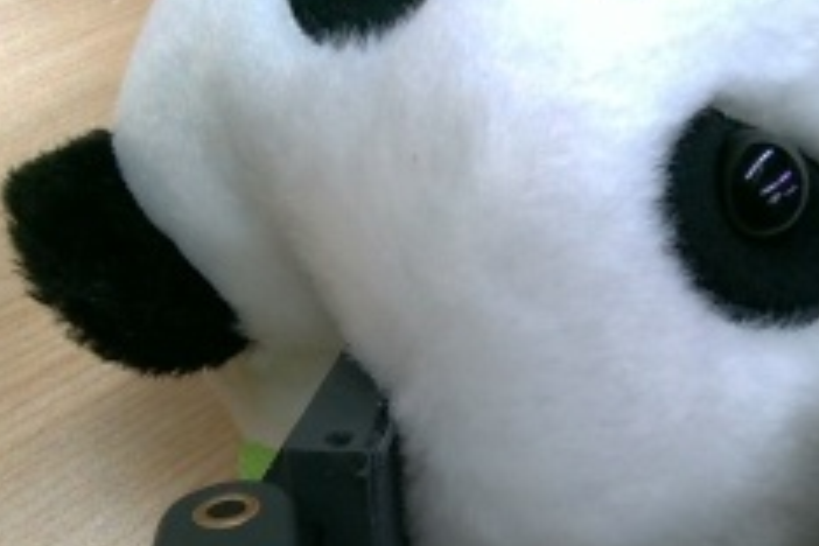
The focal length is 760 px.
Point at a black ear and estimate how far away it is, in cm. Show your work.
Position in the image: (117, 281)
Edge pixels: (55, 311), (164, 234)
Size in the image = sqrt((164 - 55)**2 + (311 - 234)**2) = 133 px
Real size ~ 1.8 cm
Depth = focal length * real size / size in the image = 760 * 1.8 / 133 = 10.3 cm
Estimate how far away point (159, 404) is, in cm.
14.3
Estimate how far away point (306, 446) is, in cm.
7.5
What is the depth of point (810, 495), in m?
0.078
